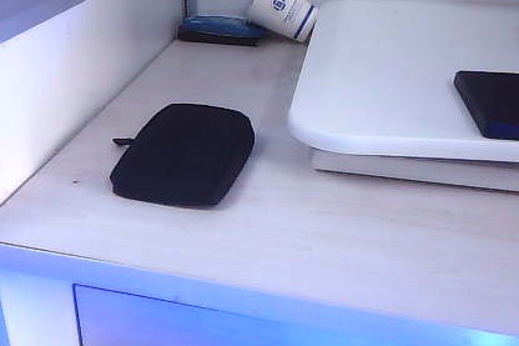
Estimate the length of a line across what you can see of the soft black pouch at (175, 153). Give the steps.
Physical size ≈ 10.4 cm
Edges: (130, 147), (244, 163)
Size in pixels = √((244 - 130)² + (163 - 147)²) = 115 px
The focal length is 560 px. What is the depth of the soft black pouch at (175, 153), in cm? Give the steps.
Depth = focal length × physical size / size in pixels = 560 × 10.4 / 115 = 50.6 cm
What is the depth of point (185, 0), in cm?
92.9
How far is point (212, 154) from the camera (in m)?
0.495
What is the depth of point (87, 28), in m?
0.599
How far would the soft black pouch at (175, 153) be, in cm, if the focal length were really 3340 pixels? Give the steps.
Depth = focal length × physical size / size in pixels = 3340 × 10.4 / 115 = 302.1 cm
